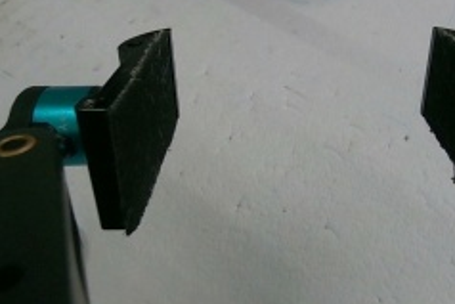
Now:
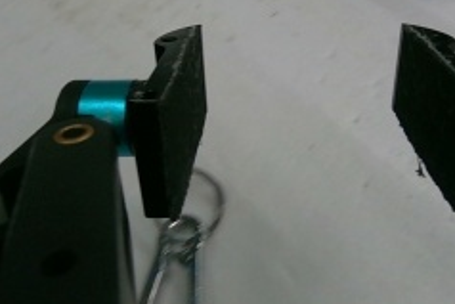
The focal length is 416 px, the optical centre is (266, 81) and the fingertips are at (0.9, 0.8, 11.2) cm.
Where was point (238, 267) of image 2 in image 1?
out of view
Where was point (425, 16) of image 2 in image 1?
[302, 21]
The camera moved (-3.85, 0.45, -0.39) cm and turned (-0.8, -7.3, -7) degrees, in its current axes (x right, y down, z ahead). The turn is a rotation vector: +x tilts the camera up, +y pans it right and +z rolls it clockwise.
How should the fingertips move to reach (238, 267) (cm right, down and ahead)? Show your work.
Same point in image 1: out of view, so can't triangulate
Estimated depth ≈ 15.4 cm
Right of the camera = (x - centre x) * depth / focal length = (238 - 266) * 15.4 / 416 = -1.0 cm
Down from the camera = (y - centre y) * depth / focal length = (267 - 81) * 15.4 / 416 = 6.9 cm
From the fingertips = (right, down, depth) - fingertips = (-1.0, 6.9, 15.4) - (0.9, 0.8, 11.2) = (-1.9, 6.1, 4.2) cm
If I closed now, would that point be between the fingertips? no
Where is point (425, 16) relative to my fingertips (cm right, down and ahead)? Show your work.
Same point in image 1: (302, 21)
Lens distortion: small
Without the rotation = (302, 21) rotated by (0.8, 7.3, 7) degrees = (364, 22)
Shift in x = 364 - 425 = -61 px
Pixels from centre = 364 - 266 = 98 px
Depth = (focal length * move right - pixels from centre * move ahead) / shift = (416 * (-3.85) - 98 * (-0.39)) / (-61) = (-1601.6 - (-38.22)) / (-61) = -1563.38 / (-61) = 25.6 cm
Right of the camera = (x - centre x) * depth / focal length = (425 - 266) * 25.6 / 416 = 9.8 cm
Down from the camera = (y - centre y) * depth / focal length = (16 - 81) * 25.6 / 416 = -4.0 cm
From the fingertips = (right, down, depth) - fingertips = (9.8, -4.0, 25.6) - (0.9, 0.8, 11.2) = (8.9, -4.8, 14.4) cm
If I closed now, would that point be between the fingertips? no
